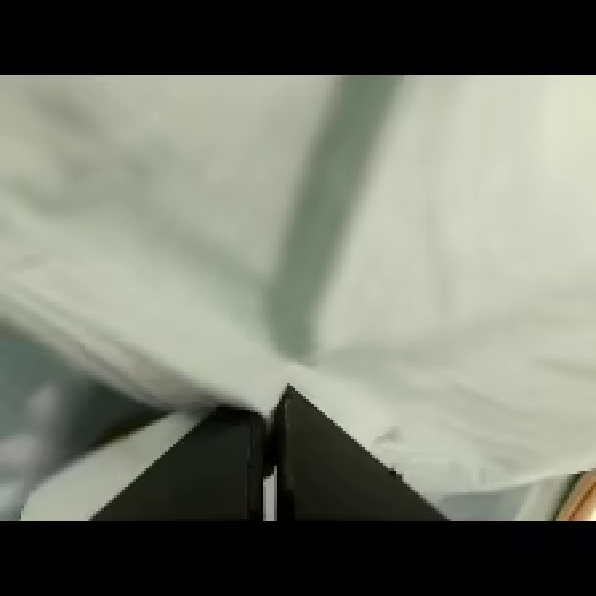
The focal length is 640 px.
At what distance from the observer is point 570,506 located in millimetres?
776
